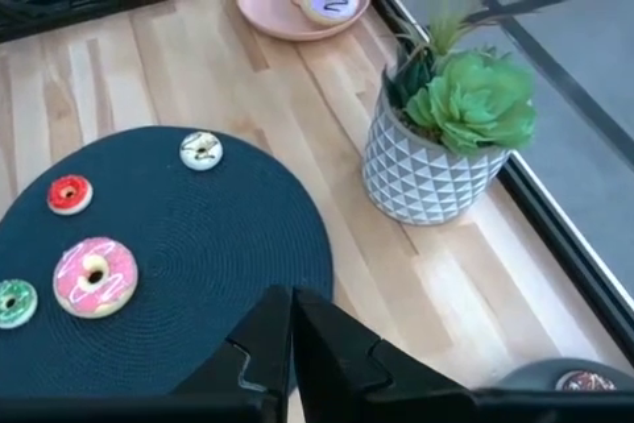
**Out of the small cream donut seen at 201,149 and the pink donut seen at 95,274, which is the smaller object in actual size?**
The small cream donut

**Up or down in the image: which way must the small cream donut seen at 201,149 move to reach the pink donut seen at 95,274?**
Down

**For the pink donut seen at 95,274 to end up at the small cream donut seen at 201,149, does it shift right or left?**
Right

